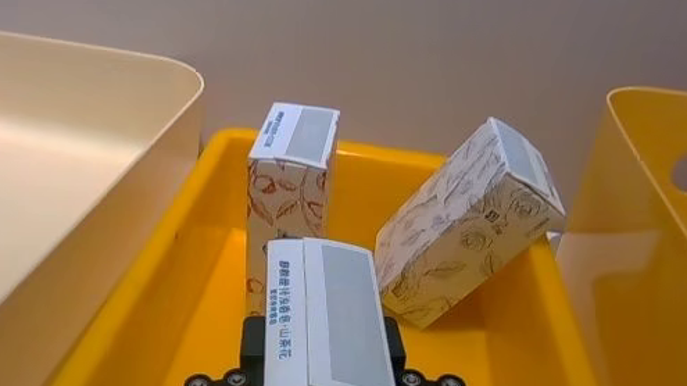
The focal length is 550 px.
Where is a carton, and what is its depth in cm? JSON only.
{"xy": [489, 203], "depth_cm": 24.2}
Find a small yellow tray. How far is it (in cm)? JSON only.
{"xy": [168, 325], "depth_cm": 25.0}
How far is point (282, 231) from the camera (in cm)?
25.5
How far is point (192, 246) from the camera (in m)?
0.27
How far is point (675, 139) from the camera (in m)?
0.31
